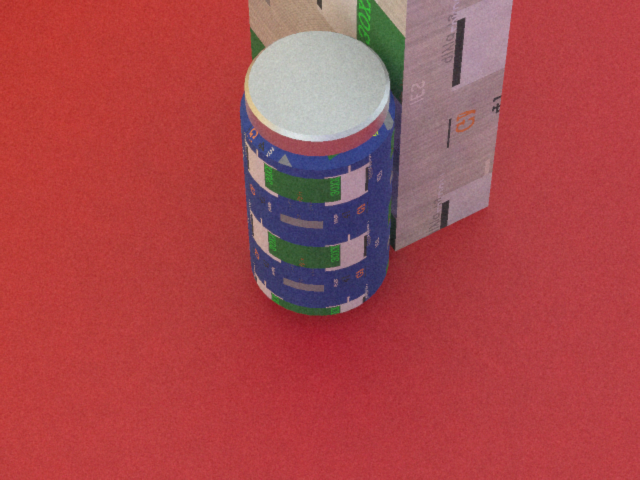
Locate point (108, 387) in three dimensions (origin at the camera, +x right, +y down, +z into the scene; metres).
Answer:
(-0.111, 0.077, 0.893)

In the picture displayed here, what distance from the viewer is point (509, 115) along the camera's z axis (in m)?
1.00

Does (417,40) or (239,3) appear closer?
(417,40)

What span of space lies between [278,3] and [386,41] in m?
0.13

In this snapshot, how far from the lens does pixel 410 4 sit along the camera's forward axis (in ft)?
2.57

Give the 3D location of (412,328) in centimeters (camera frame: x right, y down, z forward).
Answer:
(4.9, 4.7, 91.2)

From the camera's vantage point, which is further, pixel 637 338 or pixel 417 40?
pixel 637 338

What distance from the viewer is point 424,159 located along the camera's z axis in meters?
0.89

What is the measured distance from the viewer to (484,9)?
0.82 metres

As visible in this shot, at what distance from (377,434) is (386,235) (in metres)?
0.10

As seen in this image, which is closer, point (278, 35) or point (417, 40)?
point (417, 40)

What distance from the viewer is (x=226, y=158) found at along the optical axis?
0.98m

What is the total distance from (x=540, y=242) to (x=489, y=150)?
2.58 inches

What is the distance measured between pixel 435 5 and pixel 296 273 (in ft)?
0.55

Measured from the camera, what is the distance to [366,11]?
2.719 feet

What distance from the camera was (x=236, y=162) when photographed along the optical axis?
0.98 metres

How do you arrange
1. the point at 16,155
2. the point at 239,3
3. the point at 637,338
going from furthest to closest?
the point at 239,3 > the point at 16,155 > the point at 637,338

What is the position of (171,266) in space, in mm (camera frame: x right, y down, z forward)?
(-82, 15, 937)

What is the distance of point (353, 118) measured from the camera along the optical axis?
0.80 metres

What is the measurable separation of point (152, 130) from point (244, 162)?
0.16m

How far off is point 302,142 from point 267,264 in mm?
113

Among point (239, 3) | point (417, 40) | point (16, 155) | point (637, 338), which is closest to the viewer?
point (417, 40)

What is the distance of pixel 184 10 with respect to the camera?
1049 millimetres
